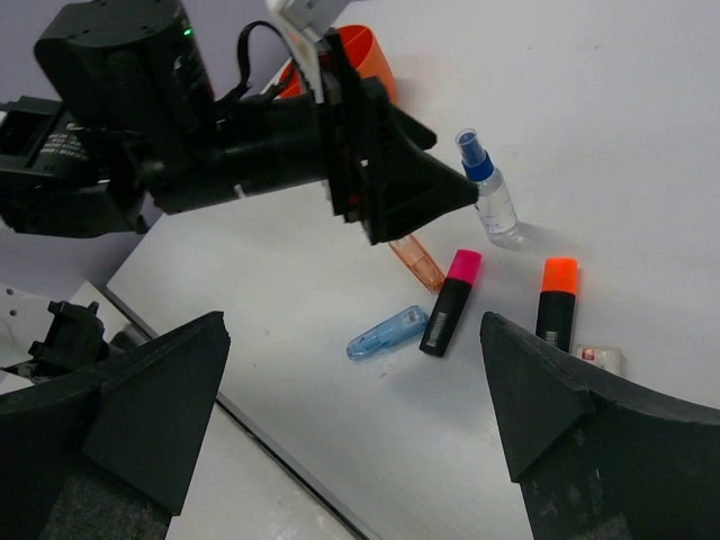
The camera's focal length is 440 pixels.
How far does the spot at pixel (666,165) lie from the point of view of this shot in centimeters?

38.6 cm

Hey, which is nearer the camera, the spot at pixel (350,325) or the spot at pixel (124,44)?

the spot at pixel (124,44)

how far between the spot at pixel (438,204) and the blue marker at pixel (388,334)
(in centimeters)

16.2 cm

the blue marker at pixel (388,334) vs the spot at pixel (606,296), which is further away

the blue marker at pixel (388,334)

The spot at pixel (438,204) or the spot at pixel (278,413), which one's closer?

the spot at pixel (438,204)

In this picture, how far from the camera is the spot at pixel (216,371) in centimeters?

13.8 cm

